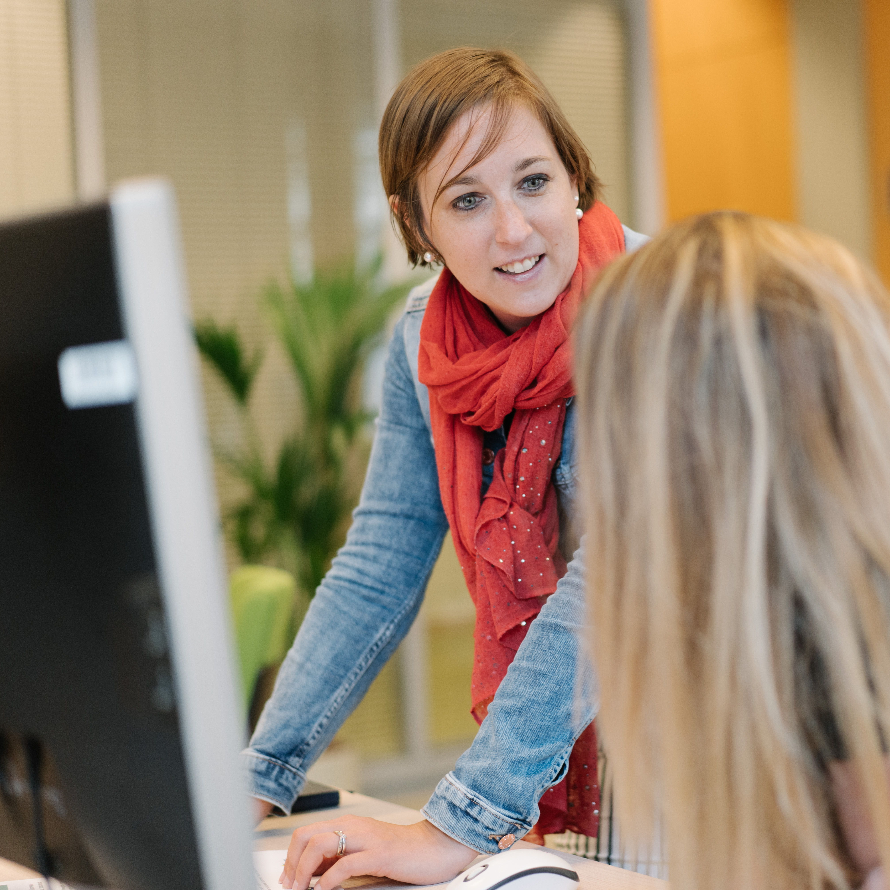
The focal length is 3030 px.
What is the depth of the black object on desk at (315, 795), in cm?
258.3
